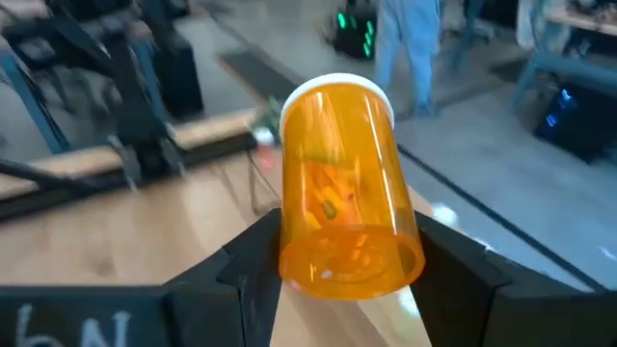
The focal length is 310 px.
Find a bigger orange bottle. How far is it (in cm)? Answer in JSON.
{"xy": [346, 183], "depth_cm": 8.9}
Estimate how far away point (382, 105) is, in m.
0.12
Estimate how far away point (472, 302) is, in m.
0.06
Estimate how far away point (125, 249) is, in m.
0.57
